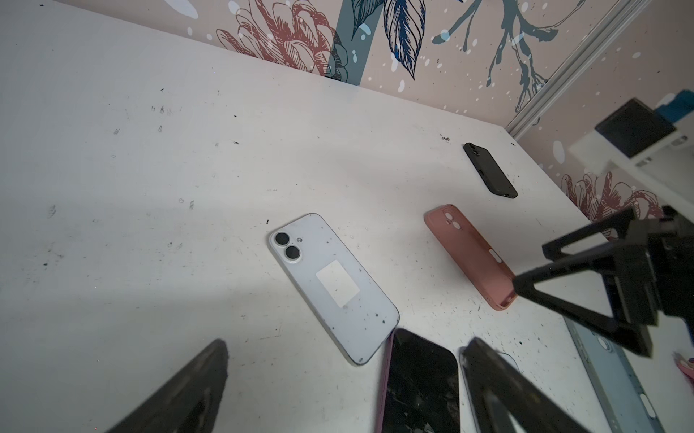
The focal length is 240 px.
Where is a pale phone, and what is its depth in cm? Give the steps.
Location: (333, 285)
Opposite edges: (289, 223), (380, 345)
Apparent size = √((380 - 289)² + (345 - 223)²) = 152 px
Real size ≈ 14.5 cm
Distance from the camera = focal length × real size / apparent size = 240 × 14.5 / 152 = 22.9 cm
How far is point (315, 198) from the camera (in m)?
0.31
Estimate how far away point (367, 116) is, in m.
0.50
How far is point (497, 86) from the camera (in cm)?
68.8
